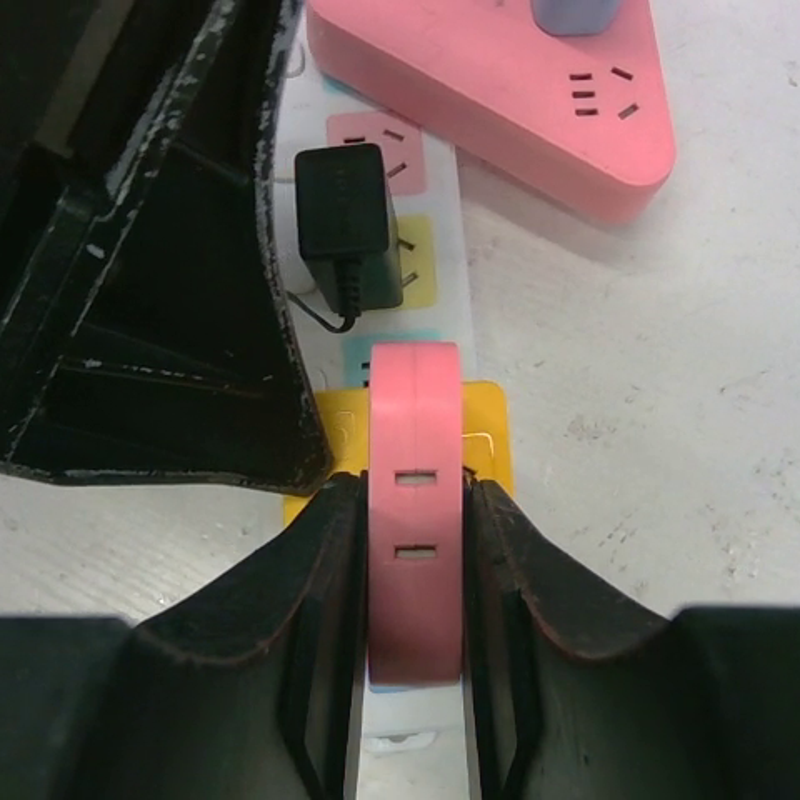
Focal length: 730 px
[request] To keep a tool well away from the black adapter, on which side of the pink triangular socket block seen at column 549, row 104 should it wait, left or right in the image?
(a) right (b) left
[reply] a
[request] If you edit the photo so the black adapter and the pink triangular socket block seen at column 549, row 104 trade places, would the pink triangular socket block seen at column 549, row 104 then be on the right or left of the black adapter?
(a) right (b) left
[reply] b
